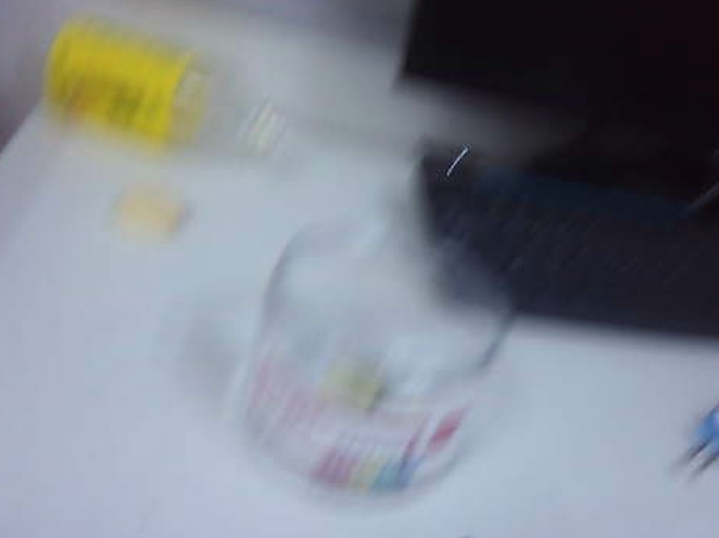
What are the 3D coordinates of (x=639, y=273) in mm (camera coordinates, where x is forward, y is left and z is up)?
(456, -185, -3)

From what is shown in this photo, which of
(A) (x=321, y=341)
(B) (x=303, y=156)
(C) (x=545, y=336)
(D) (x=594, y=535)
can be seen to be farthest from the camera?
(B) (x=303, y=156)

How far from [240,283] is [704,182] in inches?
17.31

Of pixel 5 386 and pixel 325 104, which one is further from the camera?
pixel 325 104

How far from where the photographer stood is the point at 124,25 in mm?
562

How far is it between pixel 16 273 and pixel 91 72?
18.1 cm

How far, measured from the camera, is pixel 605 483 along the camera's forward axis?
318 mm

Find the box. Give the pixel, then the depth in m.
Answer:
[372, 367], 0.247 m

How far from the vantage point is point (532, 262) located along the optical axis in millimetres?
436

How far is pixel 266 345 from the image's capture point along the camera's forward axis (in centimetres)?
28.5

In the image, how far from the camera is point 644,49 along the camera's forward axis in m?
0.493

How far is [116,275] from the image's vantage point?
37.0 cm

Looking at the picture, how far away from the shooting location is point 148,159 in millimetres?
490

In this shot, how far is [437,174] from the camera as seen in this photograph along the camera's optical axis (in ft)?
1.640

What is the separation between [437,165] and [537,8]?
0.408 feet

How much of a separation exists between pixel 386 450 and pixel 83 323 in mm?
158

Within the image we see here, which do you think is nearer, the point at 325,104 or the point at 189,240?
the point at 189,240

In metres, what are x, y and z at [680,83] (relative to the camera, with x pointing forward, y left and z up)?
(0.508, -0.235, 0.136)
